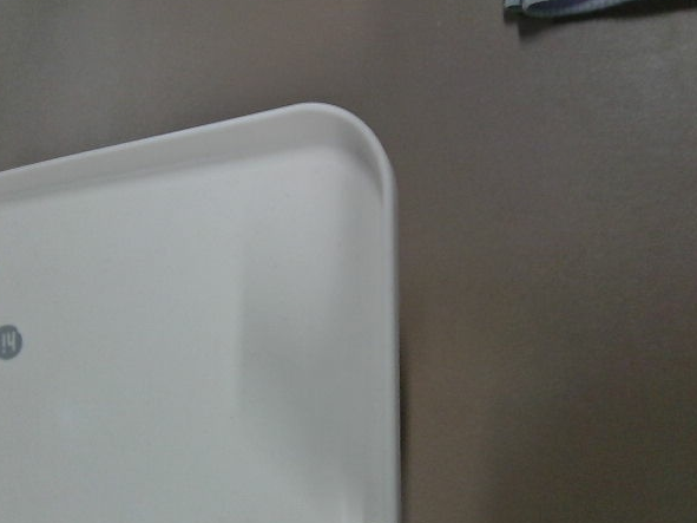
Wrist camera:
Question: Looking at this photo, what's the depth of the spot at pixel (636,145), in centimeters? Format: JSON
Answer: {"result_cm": 24.5}

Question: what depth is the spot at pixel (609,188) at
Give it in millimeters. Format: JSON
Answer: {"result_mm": 247}

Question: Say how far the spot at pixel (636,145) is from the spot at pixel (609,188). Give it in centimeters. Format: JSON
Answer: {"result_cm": 2.2}

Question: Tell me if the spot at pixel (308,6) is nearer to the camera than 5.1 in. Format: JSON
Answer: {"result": false}

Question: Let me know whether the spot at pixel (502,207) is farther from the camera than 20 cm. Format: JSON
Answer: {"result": true}

